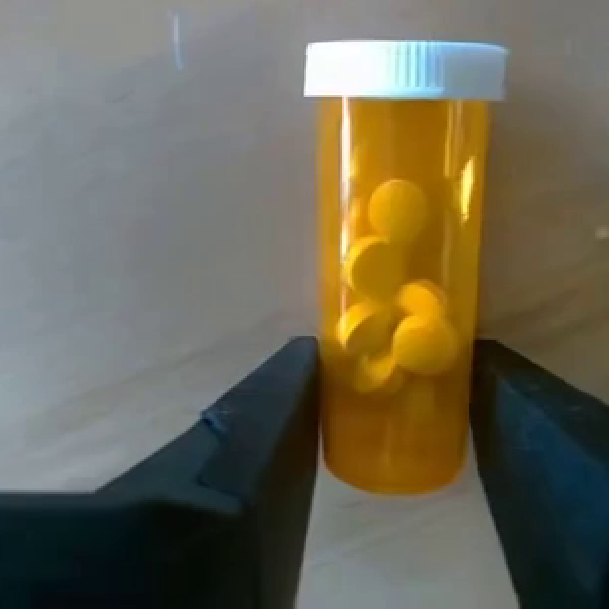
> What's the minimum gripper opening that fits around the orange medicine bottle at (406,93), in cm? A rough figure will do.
About 2 cm.
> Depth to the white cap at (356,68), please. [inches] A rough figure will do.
Depth: 3 in.
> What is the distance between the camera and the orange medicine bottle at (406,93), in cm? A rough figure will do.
The orange medicine bottle at (406,93) sits about 8 cm away.
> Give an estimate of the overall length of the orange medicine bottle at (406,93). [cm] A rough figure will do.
Roughly 6 cm at its longest.
